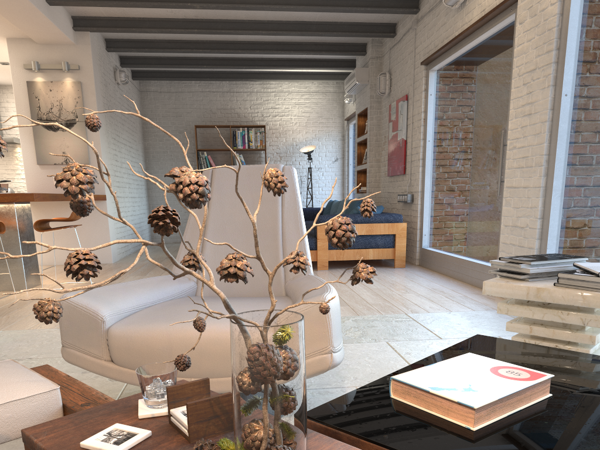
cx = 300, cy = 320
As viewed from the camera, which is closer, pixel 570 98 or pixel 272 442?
pixel 272 442

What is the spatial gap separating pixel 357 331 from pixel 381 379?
1.85m

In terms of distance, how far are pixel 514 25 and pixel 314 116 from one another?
251 inches

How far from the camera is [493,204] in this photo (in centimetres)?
455

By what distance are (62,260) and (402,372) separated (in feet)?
21.6

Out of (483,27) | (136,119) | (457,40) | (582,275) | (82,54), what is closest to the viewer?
(582,275)

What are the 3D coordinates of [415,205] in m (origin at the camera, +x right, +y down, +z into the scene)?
(1.41, -1.41, 6.27)

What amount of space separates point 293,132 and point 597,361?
942cm

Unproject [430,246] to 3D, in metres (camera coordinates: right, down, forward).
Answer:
(1.55, -0.88, 6.09)

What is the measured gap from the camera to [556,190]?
3578 mm

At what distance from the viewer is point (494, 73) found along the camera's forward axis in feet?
14.5

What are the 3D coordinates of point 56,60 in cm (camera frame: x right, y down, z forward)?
(-305, -326, 640)

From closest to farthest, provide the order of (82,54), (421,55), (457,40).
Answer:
(457,40) < (421,55) < (82,54)

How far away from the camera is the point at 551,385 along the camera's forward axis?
1371mm

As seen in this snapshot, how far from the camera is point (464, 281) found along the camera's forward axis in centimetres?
504

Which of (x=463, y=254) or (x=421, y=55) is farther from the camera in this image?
(x=421, y=55)

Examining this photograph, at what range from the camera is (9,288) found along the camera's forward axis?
497 centimetres

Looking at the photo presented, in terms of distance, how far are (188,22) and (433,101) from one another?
3.25 metres

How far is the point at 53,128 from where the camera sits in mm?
6555

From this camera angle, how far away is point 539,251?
376 centimetres

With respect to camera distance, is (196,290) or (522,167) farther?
(522,167)

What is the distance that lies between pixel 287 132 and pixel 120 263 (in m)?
4.82

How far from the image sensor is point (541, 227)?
3720 mm
